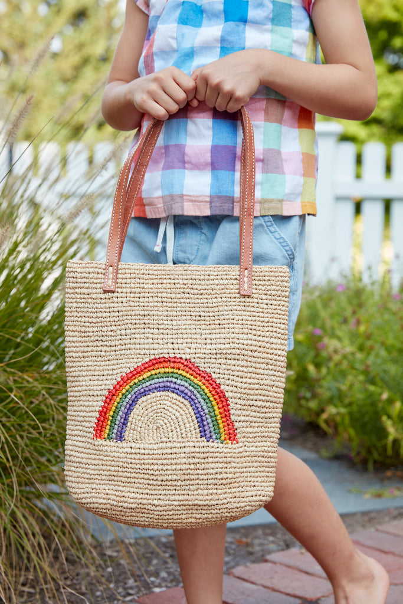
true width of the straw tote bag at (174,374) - 0.25 m
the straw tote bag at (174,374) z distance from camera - 1.16 m
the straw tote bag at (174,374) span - 0.48 m
